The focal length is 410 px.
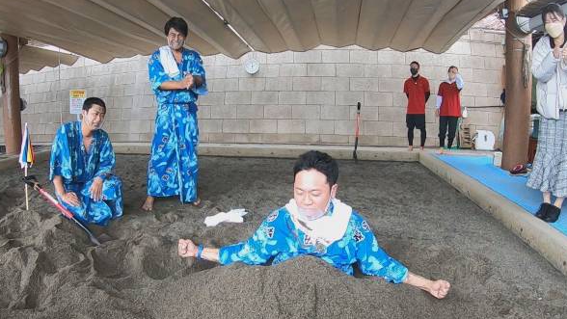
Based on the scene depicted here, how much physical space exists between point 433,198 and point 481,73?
5.77 m

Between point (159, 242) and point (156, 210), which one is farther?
point (156, 210)

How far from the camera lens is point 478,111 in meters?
8.52

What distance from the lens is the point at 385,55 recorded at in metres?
8.56

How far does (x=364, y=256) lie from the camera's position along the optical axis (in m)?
1.81

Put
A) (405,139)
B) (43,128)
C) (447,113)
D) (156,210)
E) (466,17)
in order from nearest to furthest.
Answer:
(156,210)
(466,17)
(447,113)
(405,139)
(43,128)

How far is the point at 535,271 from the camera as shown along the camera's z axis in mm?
2182

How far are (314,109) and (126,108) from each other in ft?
14.6

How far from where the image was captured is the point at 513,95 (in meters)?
4.68

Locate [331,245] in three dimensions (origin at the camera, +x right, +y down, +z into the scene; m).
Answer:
(0.21, 0.38, 1.78)

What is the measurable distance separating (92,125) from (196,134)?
36.3 inches

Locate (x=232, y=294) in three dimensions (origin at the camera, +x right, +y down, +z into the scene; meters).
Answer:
(-0.19, 0.52, 1.55)

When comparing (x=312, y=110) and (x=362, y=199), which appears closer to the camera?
(x=362, y=199)

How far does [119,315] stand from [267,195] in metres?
2.47

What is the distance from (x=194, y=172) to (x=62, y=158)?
3.45ft

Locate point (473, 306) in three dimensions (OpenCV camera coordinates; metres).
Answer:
(0.82, 0.63, 1.73)

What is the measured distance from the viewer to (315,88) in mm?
8615

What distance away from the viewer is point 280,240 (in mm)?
1839

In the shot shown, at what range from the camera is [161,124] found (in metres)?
3.36

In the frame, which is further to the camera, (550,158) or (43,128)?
(43,128)

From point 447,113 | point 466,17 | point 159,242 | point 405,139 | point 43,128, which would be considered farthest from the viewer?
point 43,128

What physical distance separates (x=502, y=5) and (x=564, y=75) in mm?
2618

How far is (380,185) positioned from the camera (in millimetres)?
4512
